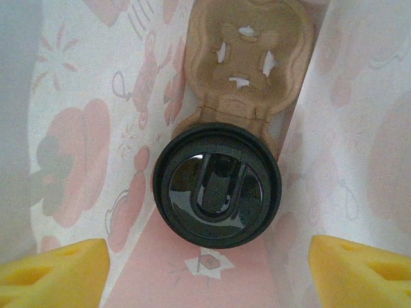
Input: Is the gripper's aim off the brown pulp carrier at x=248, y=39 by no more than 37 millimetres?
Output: No
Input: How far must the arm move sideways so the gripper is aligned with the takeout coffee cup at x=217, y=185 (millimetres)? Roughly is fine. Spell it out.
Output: Right six millimetres
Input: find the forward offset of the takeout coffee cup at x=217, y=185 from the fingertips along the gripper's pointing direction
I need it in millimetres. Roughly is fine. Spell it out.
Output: Sixty-six millimetres
